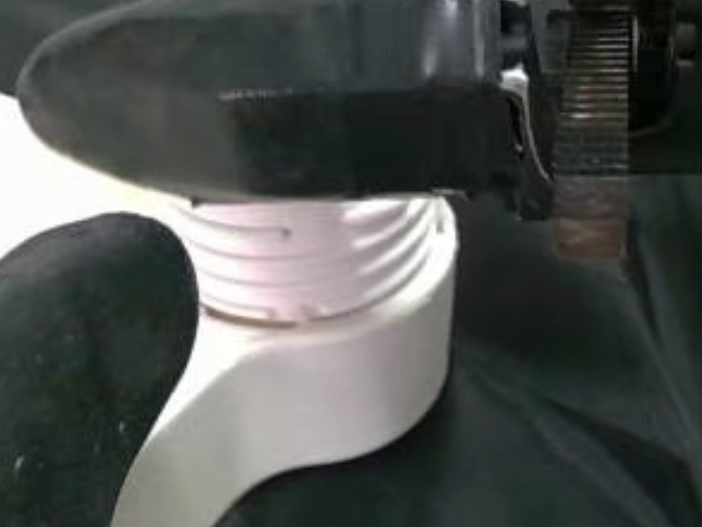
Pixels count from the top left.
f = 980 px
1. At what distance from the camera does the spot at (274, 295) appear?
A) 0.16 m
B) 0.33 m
A
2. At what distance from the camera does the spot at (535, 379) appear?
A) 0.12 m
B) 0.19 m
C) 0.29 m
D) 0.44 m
B
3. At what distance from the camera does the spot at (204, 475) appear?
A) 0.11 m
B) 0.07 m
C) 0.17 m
C
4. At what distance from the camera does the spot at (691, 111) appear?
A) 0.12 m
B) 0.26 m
A
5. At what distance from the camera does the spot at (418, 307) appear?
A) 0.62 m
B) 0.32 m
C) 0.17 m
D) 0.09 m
C
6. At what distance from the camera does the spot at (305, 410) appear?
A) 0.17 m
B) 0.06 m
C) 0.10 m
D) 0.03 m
A
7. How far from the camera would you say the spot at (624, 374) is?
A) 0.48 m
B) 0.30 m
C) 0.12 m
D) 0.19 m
D
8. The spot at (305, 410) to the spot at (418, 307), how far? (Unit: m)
0.03 m.
